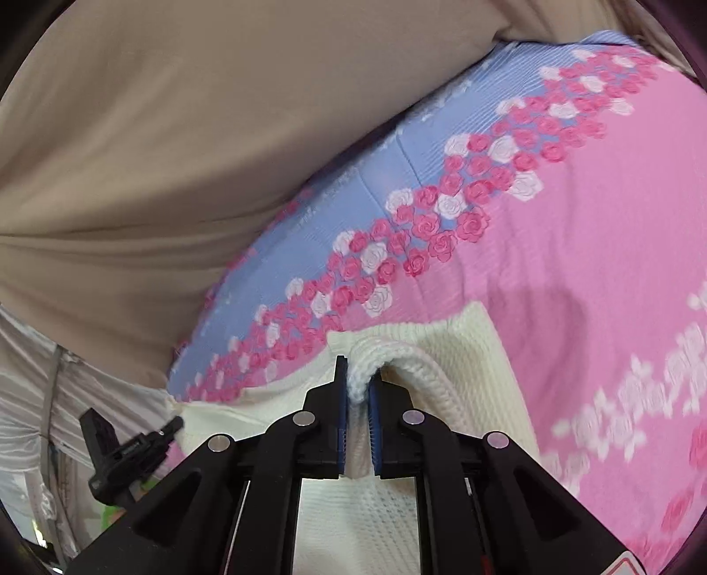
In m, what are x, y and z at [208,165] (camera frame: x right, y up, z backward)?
(-0.230, 0.210, -0.357)

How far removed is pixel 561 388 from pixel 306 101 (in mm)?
423

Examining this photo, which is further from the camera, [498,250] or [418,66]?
[418,66]

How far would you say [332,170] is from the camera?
1.617ft

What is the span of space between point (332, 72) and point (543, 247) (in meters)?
0.322

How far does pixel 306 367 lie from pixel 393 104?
0.398 metres

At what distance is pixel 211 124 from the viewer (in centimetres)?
29.8

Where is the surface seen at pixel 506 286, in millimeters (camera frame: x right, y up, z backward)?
(129, 10, -205)

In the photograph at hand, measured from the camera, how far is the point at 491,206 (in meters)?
0.236

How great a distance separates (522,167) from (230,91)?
0.369 m

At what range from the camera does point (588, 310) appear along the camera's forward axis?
0.149 m

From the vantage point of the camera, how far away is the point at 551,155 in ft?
0.648

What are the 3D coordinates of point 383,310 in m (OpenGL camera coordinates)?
(0.032, -0.013, -0.286)

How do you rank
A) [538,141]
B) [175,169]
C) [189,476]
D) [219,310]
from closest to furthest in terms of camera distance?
[189,476]
[538,141]
[175,169]
[219,310]

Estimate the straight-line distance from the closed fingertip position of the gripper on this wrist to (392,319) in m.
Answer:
0.151

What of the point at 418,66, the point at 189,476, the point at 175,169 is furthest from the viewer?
the point at 175,169

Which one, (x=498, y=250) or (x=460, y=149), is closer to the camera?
(x=498, y=250)

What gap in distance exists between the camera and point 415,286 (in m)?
0.270

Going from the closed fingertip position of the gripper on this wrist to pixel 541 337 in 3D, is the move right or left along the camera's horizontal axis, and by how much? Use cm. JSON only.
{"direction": "right", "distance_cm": 14.2}

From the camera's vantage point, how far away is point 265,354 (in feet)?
1.323

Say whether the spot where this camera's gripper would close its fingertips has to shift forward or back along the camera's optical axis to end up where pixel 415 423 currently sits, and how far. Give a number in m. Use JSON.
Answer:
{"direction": "back", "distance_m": 0.055}

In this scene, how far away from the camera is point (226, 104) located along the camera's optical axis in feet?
0.913

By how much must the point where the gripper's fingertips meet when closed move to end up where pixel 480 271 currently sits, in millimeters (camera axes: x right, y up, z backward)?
(112, 60, -97)

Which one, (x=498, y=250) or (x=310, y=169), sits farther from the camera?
(x=310, y=169)

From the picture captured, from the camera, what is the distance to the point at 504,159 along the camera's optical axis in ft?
0.775

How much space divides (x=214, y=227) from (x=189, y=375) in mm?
395

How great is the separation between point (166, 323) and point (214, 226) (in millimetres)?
413
